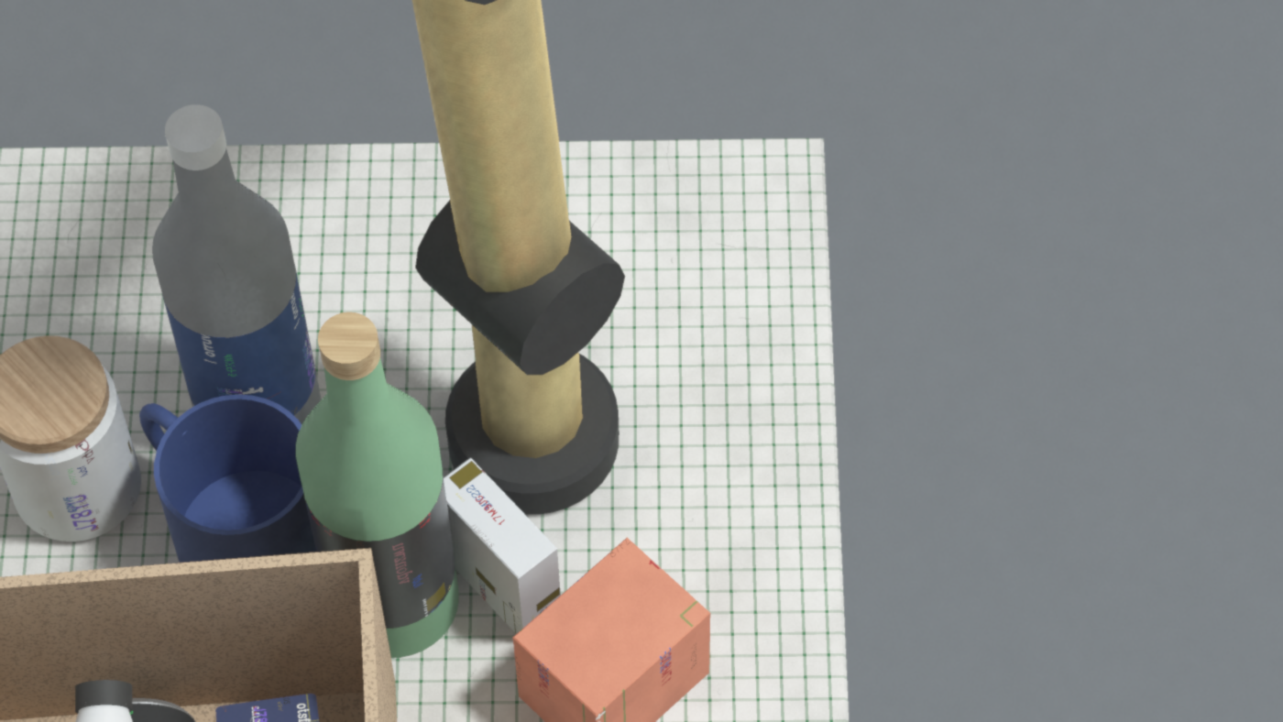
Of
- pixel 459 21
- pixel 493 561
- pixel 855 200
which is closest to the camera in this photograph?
pixel 459 21

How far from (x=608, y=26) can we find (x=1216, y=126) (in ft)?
1.989

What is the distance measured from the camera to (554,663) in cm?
176.4

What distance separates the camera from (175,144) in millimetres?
1674

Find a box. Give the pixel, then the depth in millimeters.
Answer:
(614,645), 1770 millimeters

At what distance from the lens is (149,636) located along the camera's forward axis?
1757mm

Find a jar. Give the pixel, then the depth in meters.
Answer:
(64,440), 1.795 meters

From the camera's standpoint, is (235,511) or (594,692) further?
(235,511)

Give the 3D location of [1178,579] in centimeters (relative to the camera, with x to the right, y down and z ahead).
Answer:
(48.3, 19.6, 288.8)

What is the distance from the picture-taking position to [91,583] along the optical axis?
1696mm

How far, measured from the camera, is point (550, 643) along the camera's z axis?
1.771 meters

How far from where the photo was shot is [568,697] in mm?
1767

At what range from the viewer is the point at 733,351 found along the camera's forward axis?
195.7 cm

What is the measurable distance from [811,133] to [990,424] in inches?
14.19

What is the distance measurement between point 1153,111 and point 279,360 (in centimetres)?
150.8

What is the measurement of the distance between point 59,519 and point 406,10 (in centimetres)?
142.0

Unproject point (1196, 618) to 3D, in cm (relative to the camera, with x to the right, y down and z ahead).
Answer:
(49.5, 22.9, 286.9)

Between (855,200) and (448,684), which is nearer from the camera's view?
(448,684)

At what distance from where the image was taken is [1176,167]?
3109 mm
